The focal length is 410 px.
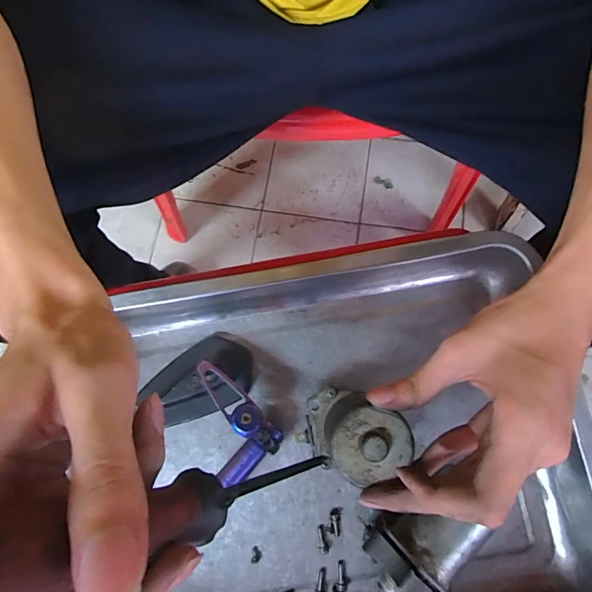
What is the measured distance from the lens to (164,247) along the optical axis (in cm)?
83.0

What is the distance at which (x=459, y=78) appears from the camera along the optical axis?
0.330m

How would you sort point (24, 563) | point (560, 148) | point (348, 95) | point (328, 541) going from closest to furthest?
point (24, 563) → point (560, 148) → point (328, 541) → point (348, 95)

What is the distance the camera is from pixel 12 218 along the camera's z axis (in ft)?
0.601

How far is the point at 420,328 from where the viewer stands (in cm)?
35.8

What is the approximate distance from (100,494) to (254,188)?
0.792 meters

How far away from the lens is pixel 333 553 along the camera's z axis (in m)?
0.326

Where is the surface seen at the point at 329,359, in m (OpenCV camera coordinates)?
(0.029, 0.055, 0.355)

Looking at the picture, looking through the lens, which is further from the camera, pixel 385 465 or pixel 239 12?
pixel 239 12

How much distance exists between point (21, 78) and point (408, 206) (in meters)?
0.704

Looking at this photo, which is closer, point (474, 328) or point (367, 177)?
point (474, 328)

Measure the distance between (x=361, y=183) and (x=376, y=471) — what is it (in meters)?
0.706

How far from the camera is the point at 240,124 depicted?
344 mm

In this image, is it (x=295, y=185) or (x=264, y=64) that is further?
(x=295, y=185)

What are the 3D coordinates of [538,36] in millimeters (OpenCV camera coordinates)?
(177, -189, 297)

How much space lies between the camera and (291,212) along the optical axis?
839 mm

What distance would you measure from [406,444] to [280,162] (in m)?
0.726

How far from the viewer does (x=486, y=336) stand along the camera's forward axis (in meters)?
0.222

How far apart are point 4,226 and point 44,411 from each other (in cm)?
10.0

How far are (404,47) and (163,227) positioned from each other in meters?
0.615

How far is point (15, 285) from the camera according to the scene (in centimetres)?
17.7

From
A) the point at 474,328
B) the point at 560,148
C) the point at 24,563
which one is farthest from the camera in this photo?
the point at 560,148

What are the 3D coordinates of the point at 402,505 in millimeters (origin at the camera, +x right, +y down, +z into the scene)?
(56, 111, 215)
